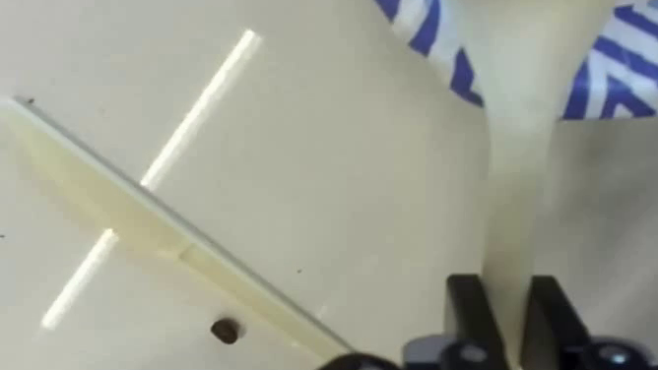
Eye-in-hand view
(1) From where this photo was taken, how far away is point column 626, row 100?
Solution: about 18.1 cm
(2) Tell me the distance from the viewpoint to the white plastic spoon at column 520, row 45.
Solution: about 14.3 cm
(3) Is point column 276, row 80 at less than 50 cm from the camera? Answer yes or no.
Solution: yes
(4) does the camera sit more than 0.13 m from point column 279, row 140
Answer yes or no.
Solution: yes
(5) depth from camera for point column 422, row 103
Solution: about 21.9 cm
